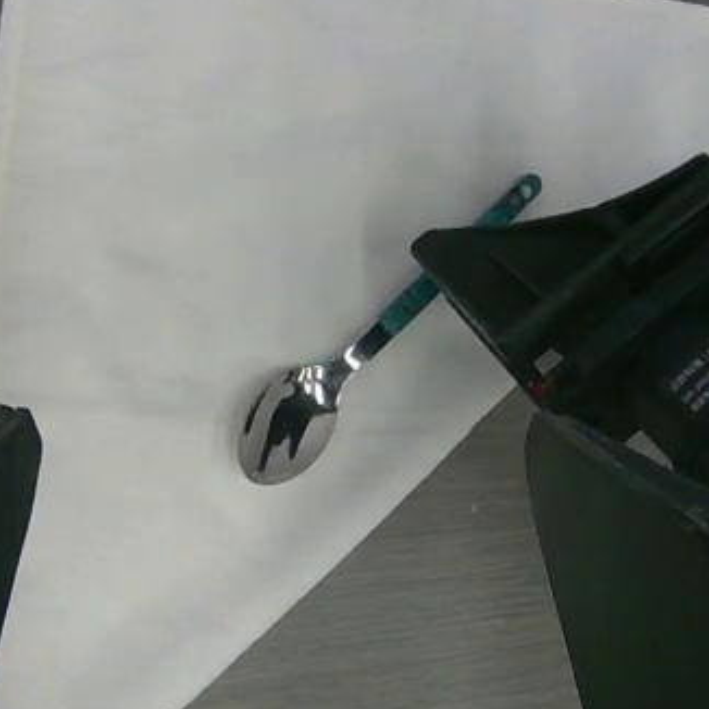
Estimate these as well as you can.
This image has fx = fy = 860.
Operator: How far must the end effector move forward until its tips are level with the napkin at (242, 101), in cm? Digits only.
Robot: 26.3
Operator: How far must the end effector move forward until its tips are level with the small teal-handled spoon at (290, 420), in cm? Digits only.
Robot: 13.8
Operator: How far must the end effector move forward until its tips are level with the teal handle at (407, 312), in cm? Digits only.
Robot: 18.6
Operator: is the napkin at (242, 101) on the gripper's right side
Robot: No
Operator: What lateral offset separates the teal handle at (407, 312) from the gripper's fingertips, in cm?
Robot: right 5.7
